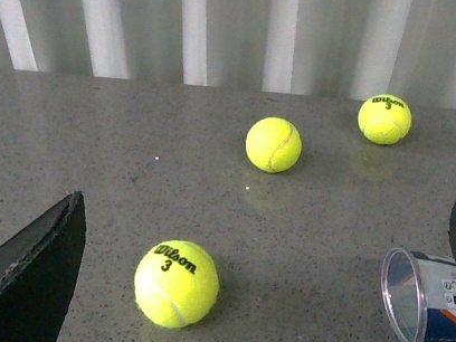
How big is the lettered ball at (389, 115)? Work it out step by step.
Actual size ≈ 6.7 cm
Endpoints: (364, 133), (405, 104)
Size in pixels = √((405 - 364)² + (133 - 104)²) = 50 px
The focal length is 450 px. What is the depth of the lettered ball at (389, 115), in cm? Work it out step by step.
Depth = focal length · actual size / size in pixels = 450 · 6.7 / 50 = 60.3 cm
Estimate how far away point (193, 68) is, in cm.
72.0
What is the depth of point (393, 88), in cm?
70.1
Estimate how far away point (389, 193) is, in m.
0.526
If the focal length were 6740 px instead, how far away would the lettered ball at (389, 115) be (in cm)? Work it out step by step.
Depth = focal length · actual size / size in pixels = 6740 · 6.7 / 50 = 903.2 cm
